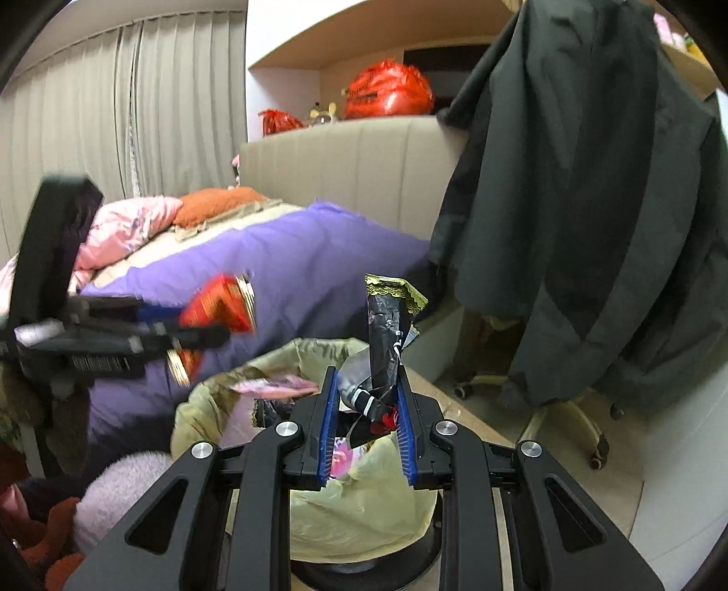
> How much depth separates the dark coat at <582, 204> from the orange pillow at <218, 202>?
71.4 centimeters
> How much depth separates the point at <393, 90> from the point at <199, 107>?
84.2 centimeters
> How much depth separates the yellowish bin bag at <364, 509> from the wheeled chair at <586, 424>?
44.3 centimeters
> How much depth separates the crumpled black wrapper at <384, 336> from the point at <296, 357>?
21.2 centimeters
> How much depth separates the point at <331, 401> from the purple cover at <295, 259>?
49.7 centimeters
